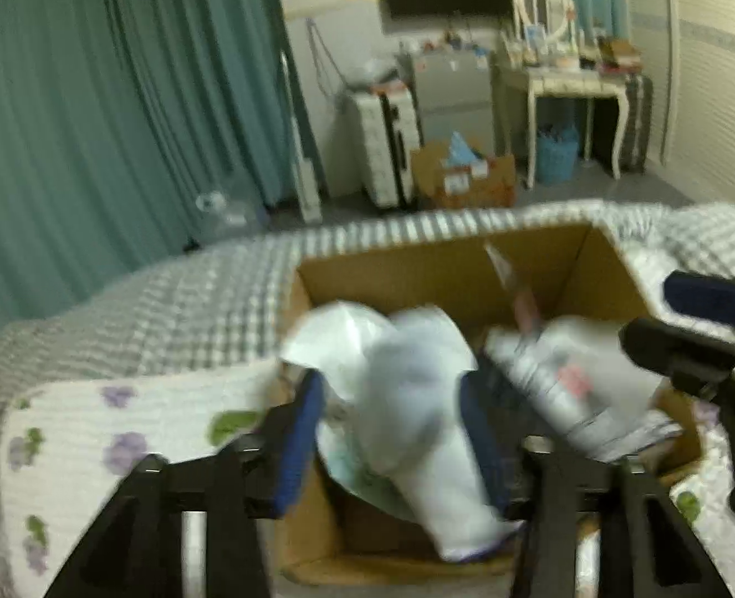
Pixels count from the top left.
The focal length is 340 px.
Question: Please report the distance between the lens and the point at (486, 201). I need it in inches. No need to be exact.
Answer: About 55in.

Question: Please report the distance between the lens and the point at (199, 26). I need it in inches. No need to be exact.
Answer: About 50in.

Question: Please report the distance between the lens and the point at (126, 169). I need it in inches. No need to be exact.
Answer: About 51in.

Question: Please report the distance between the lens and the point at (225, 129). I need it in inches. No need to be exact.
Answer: About 67in.

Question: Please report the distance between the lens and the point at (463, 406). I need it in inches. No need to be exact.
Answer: About 4in.

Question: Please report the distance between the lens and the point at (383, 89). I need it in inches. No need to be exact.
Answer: About 53in.

